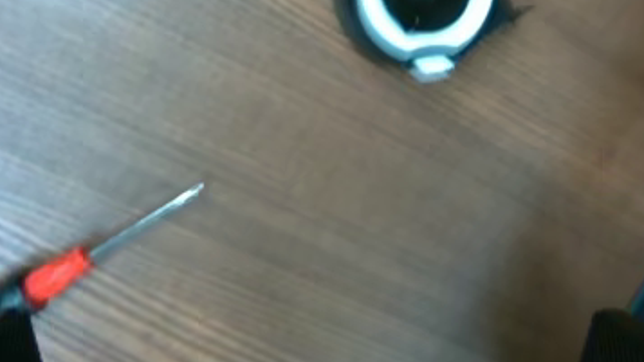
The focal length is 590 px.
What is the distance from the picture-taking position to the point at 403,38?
18.7 cm

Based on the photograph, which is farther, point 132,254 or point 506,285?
point 506,285

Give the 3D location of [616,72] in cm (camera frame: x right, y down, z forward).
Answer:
(11.9, -4.4, 23.6)

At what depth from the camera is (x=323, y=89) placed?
0.223 metres

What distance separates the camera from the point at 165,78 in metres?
0.215

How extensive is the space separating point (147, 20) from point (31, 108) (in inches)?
2.12

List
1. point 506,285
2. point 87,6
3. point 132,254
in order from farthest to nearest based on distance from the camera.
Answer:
point 506,285 → point 132,254 → point 87,6

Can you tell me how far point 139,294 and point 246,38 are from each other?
4.27 inches

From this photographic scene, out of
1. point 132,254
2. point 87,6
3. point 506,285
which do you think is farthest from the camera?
point 506,285

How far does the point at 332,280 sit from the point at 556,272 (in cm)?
9.6

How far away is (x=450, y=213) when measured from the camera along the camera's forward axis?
0.791 feet

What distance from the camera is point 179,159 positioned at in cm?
22.3

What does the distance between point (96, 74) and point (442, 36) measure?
0.125m

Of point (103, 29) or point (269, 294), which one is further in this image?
point (269, 294)

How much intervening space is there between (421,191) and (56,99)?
0.472 feet

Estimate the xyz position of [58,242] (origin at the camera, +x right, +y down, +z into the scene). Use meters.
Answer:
(-0.101, 0.023, 0.225)

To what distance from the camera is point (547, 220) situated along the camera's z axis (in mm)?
247

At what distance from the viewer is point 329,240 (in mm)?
237

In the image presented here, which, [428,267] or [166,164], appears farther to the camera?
[428,267]

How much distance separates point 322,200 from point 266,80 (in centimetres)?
5.2

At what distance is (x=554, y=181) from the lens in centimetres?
24.3

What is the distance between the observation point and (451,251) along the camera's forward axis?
0.245 meters

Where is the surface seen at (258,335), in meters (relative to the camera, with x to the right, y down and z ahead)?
(-0.026, 0.062, 0.244)
